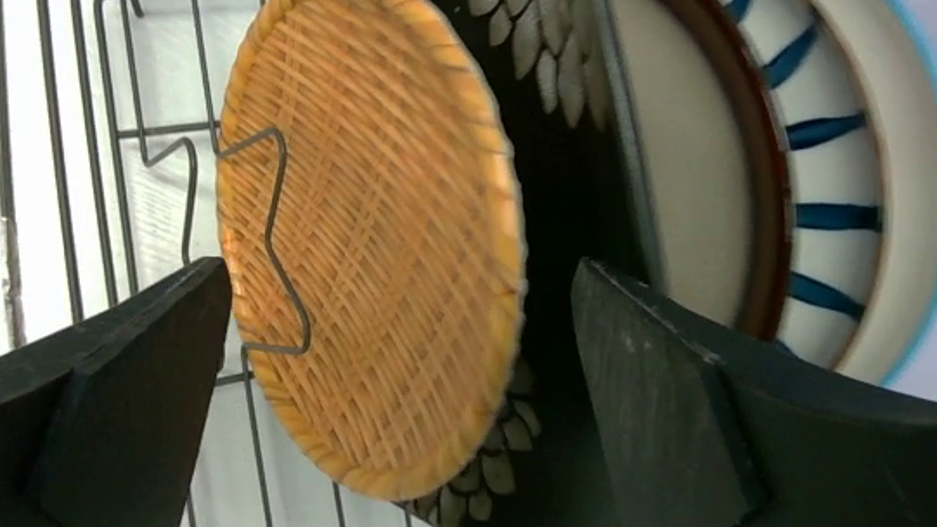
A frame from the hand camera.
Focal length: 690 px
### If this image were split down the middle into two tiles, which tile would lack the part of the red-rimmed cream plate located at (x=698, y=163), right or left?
Left.

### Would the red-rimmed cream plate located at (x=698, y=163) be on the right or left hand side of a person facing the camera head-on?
Left.

